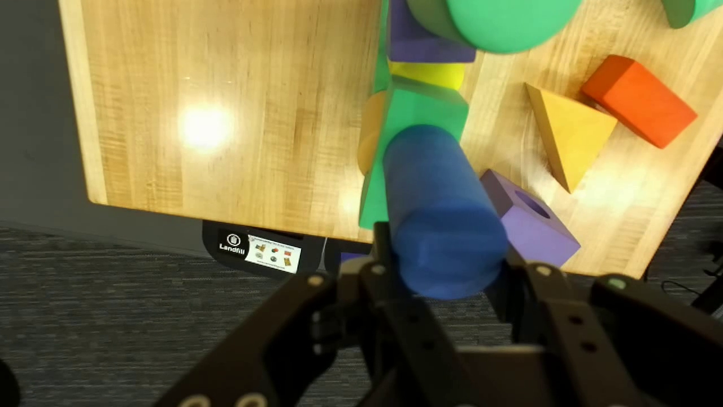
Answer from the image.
If a reach ended at the green block near 422,103 instead of the triangle near 576,128, which way must the arm go to fix it, left or right?
right
Starting at the camera, which would the arm touch after the longer straight move, the holed block near 540,238 or the blue cylinder near 450,243?
the holed block
If the holed block near 540,238 and the green block near 422,103 swapped places, which one would move rightward in the picture, the holed block near 540,238 or the green block near 422,103?
the green block
With a depth crop keeping only points closer than some threshold, which of the holed block near 540,238 or the blue cylinder near 450,243 could be kept while the other is removed?
the blue cylinder
